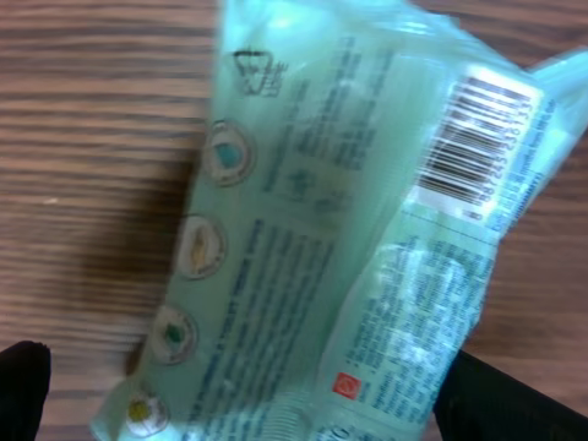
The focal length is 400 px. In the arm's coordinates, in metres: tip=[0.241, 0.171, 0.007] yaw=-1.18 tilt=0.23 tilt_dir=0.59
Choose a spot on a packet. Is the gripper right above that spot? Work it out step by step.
Packet: at (388, 142)
Where the gripper would land: (239, 364)
Gap right in the image ≈ 0.029 m
Gap up in the image ≈ 0.053 m
Image right, in the arm's axes = (cos(yaw), sin(yaw)) = (cos(-1.18), sin(-1.18)) = (0.381, -0.925)
Image up, in the arm's axes = (-sin(yaw), cos(yaw)) = (0.925, 0.381)
Move = gap right * image right + gap up * image up = 0.029 * (0.381, -0.925) + 0.053 * (0.925, 0.381) = (0.060, -0.007) m
Goal = tip + move = (0.241, 0.171) + (0.060, -0.007) = (0.301, 0.164) m
Length of the move = sqrt(0.060^2 + (-0.007)^2) = 0.060 m
Lined up (within 0.02 m)? 0.060 >= 0.02, so no
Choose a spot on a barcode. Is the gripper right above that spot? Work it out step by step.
Barcode: at (477, 142)
Where the gripper would land: (239, 364)
Gap right in the image ≈ 0.048 m
Gap up in the image ≈ 0.053 m
Image right, in the arm's axes = (cos(yaw), sin(yaw)) = (cos(-1.18), sin(-1.18)) = (0.381, -0.925)
Image up, in the arm's axes = (-sin(yaw), cos(yaw)) = (0.925, 0.381)
Move = gap right * image right + gap up * image up = 0.048 * (0.381, -0.925) + 0.053 * (0.925, 0.381) = (0.067, -0.024) m
Goal = tip + move = (0.241, 0.171) + (0.067, -0.024) = (0.308, 0.147) m
Length of the move = sqrt(0.067^2 + (-0.024)^2) = 0.071 m
Lined up (within 0.02 m)? 0.071 >= 0.02, so no
